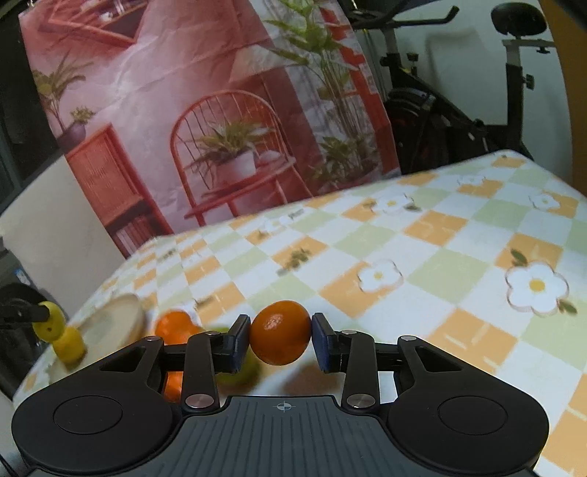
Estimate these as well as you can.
Distance, the surface at column 485, row 139 to the surface at column 136, row 202, in inches? -> about 49.1 in
The surface at column 131, row 315 closer than 20 in to the lens? Yes or no? -> yes
how about the surface at column 136, row 202, is it farther than 21 in from the camera
Yes or no? -> yes
Does the surface at column 334, row 157 fall at a range of less than 20 in from the camera? Yes or no? -> no
Guess how far the surface at column 485, row 139 is from the lens. (Unit: inches) -> about 27.4 in
